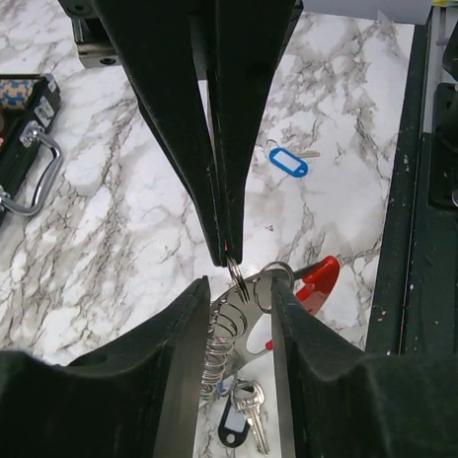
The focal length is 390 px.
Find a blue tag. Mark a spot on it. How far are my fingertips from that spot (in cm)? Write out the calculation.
Where the fingertips would meet: at (239, 290), depth ≈ 14.9 cm
Blue tag: at (280, 157), depth ≈ 43.4 cm
Forward = object depth - fingertip depth = 43.4 - 14.9 = 28.5 cm
Right of the fingertips ≈ 3.4 cm
Down from the fingertips ≈ -11.3 cm
Distance = sqrt(forward^2 + right^2 + down^2) = sqrt(28.5^2 + 3.4^2 + (-11.3)^2) = 30.8 cm
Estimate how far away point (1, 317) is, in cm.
34.4
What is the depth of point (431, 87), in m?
0.498
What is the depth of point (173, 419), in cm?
8.3
